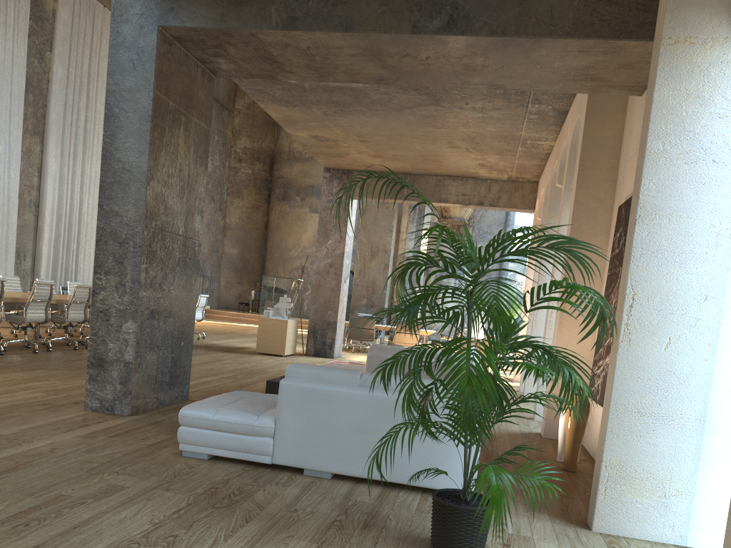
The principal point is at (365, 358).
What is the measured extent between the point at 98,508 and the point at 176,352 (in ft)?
10.2

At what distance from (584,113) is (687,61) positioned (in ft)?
10.1

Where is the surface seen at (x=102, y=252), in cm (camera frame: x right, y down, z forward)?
(-225, -91, 537)

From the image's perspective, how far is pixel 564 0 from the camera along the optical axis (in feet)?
15.0

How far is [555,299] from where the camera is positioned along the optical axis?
2808 mm

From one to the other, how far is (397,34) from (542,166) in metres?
6.62

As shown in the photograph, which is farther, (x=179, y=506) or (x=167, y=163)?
(x=167, y=163)

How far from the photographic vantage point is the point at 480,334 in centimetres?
2866

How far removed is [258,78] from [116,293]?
2.56 meters

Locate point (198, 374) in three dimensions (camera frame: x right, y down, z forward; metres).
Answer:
(-2.27, 0.21, 8.54)

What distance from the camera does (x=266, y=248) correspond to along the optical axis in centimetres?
2850

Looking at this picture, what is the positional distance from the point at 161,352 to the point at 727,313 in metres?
35.0

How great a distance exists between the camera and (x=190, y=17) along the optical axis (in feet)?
16.7

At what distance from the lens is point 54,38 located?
51.9 feet

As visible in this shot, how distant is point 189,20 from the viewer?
5.10 metres

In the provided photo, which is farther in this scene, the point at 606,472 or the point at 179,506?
the point at 606,472

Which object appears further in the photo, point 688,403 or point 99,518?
point 688,403

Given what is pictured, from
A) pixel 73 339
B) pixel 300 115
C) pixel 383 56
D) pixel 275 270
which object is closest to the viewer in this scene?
pixel 383 56

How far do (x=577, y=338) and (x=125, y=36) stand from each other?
498cm

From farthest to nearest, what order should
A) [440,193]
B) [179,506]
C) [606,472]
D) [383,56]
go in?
[440,193] → [383,56] → [606,472] → [179,506]

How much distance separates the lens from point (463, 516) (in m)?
2.98

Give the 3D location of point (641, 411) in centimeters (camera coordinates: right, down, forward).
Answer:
(157, 30, 356)

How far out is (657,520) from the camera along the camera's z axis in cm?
358
